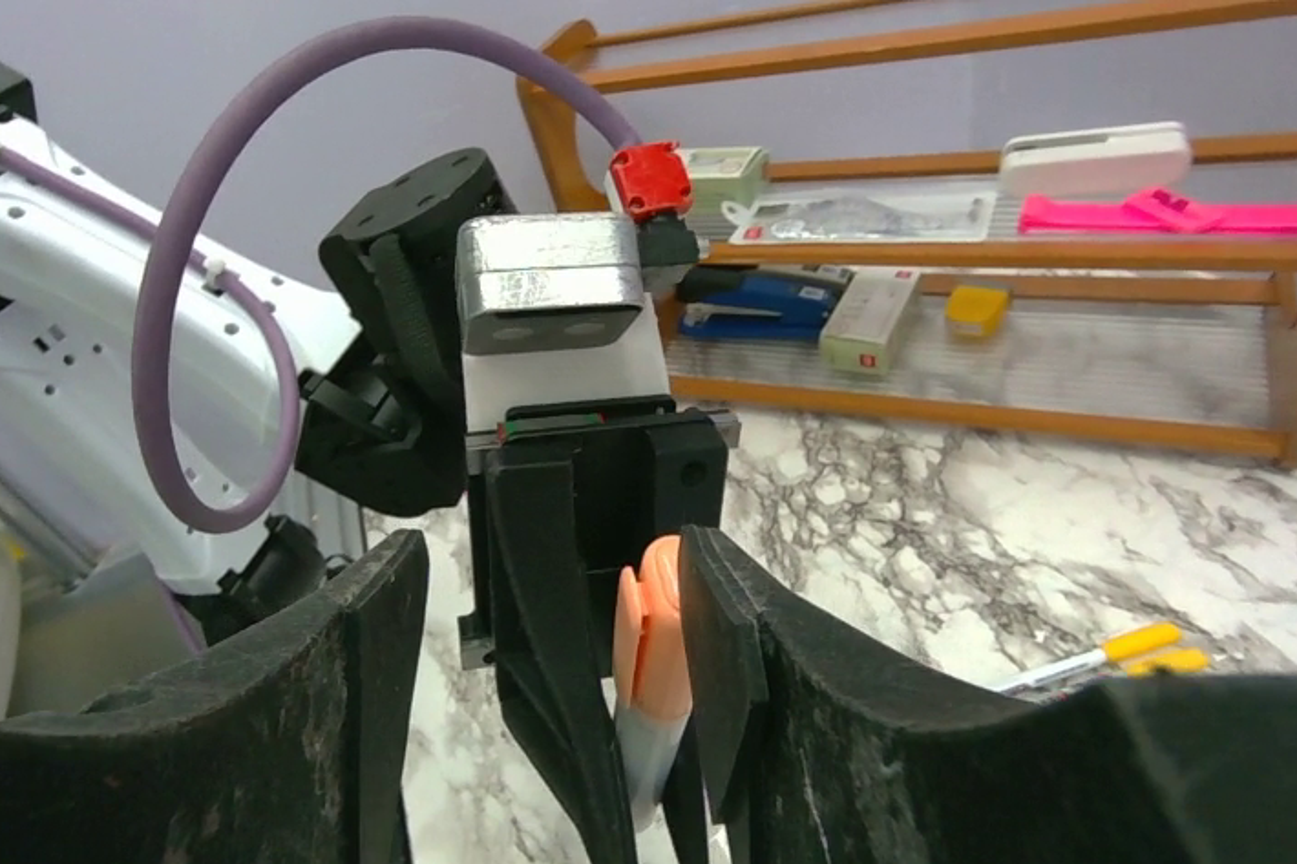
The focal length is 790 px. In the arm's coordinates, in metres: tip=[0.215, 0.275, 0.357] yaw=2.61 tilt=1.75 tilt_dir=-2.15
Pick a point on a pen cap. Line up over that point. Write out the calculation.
Pen cap: pixel (654, 631)
Spot straight below the gripper: (628, 712)
Offset right in the picture ≈ 0.013 m
Offset up in the picture ≈ -0.004 m
Picture right, in the arm's axes = (cos(yaw), sin(yaw)) = (cos(2.61), sin(2.61)) = (-0.862, 0.507)
Picture up, in the arm's axes = (-sin(yaw), cos(yaw)) = (-0.507, -0.862)
Move = offset right × picture right + offset up × picture up = 0.013 × (-0.862, 0.507) + (-0.004) × (-0.507, -0.862) = (-0.009, 0.010) m
Target = tip + move = (0.215, 0.275) + (-0.009, 0.010) = (0.206, 0.285) m
Length of the move = √((-0.009)² + 0.010²) = 0.013 m
Lined up to begin with (within 0.02 m)? 0.013 < 0.02, so yes
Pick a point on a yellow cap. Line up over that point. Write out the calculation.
Yellow cap: pixel (1140, 642)
Spot straight below the gripper: (628, 712)
Offset right in the picture ≈ 0.240 m
Offset up in the picture ≈ 0.158 m
Picture right, in the arm's axes = (cos(yaw), sin(yaw)) = (cos(2.61), sin(2.61)) = (-0.862, 0.507)
Picture up, in the arm's axes = (-sin(yaw), cos(yaw)) = (-0.507, -0.862)
Move = offset right × picture right + offset up × picture up = 0.240 × (-0.862, 0.507) + 0.158 × (-0.507, -0.862) = (-0.287, -0.015) m
Target = tip + move = (0.215, 0.275) + (-0.287, -0.015) = (-0.072, 0.260) m
Length of the move = √((-0.287)² + (-0.015)²) = 0.287 m
Lined up to begin with (within 0.02 m)? 0.287 ≥ 0.02, so no
